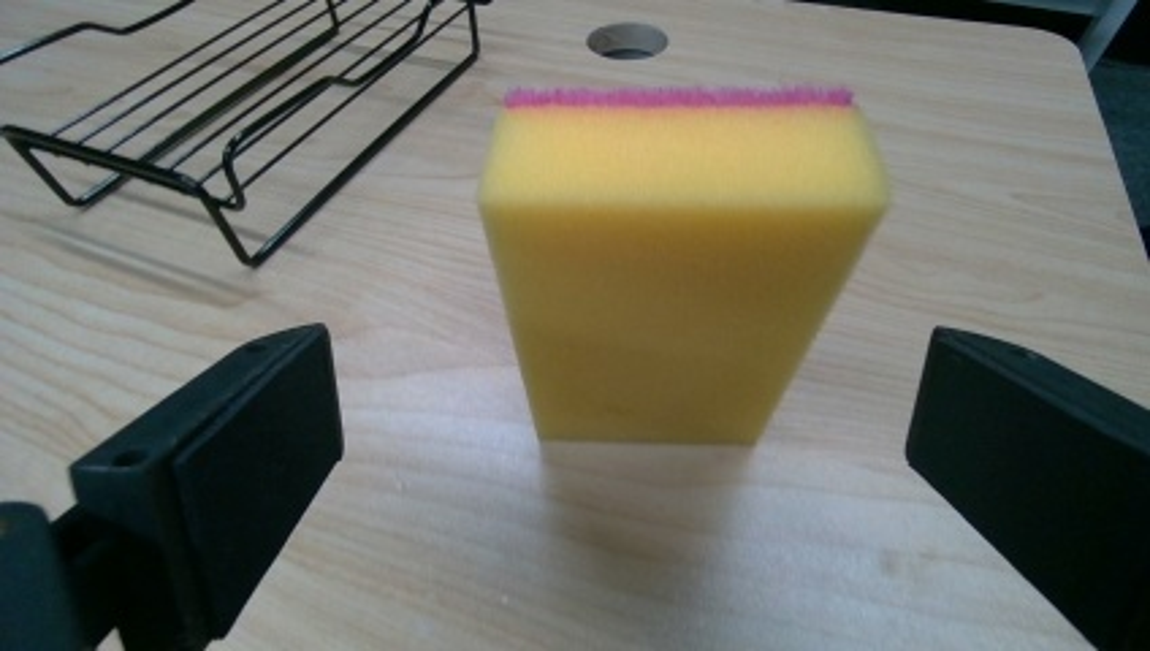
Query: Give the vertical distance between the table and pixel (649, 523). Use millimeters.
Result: 0 mm
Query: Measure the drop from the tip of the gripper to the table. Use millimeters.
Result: 78 mm
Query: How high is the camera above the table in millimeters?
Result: 169 mm
